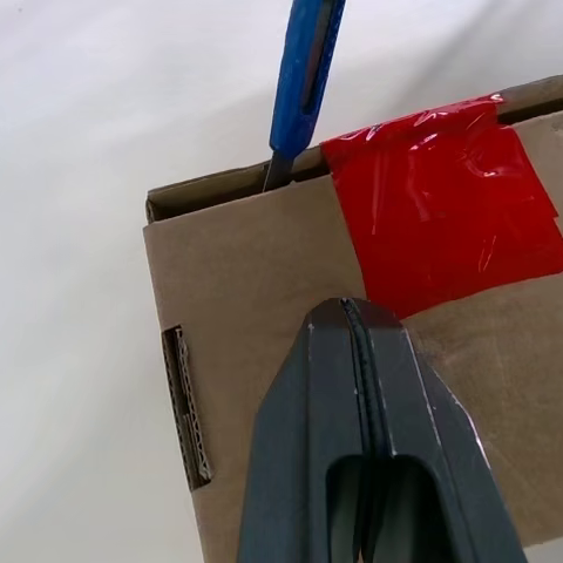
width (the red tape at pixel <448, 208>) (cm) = 4.5
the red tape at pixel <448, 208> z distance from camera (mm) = 104
